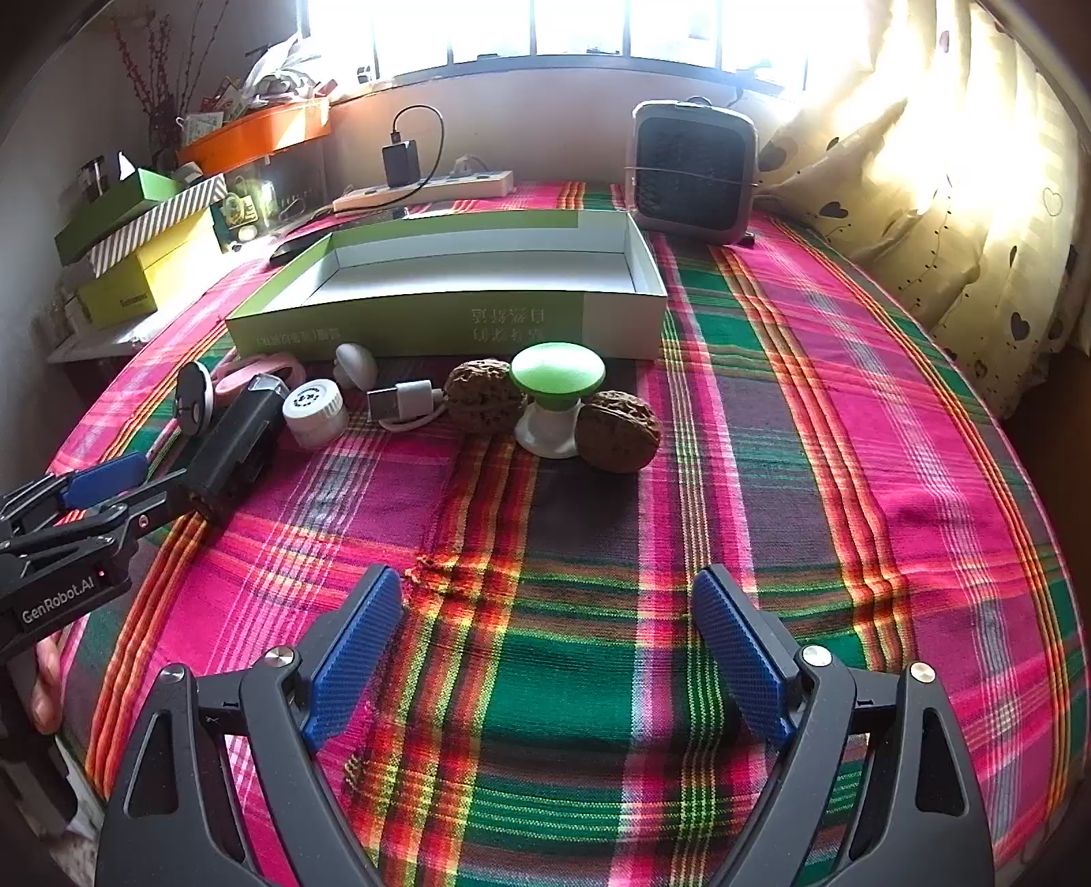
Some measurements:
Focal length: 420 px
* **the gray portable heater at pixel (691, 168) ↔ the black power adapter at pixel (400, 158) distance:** 393 mm
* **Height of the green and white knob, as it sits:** 31 mm
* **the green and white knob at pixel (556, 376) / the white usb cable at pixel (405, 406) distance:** 64 mm
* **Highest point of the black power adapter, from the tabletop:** 86 mm
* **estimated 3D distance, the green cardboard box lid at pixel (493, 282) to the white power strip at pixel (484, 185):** 304 mm
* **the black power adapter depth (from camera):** 443 mm
